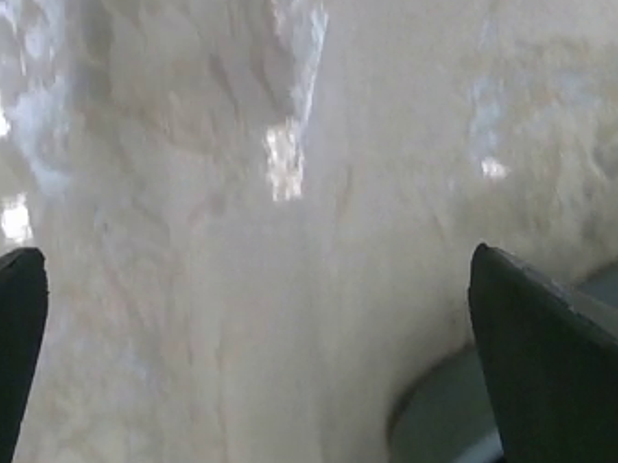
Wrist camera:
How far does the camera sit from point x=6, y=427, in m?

0.124 m

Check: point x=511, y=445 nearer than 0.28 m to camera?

yes

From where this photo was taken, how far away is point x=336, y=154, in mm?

245 mm

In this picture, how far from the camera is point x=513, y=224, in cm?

27.1 cm

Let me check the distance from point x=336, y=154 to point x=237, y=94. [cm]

4.0 cm

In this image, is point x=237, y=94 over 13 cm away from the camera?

yes

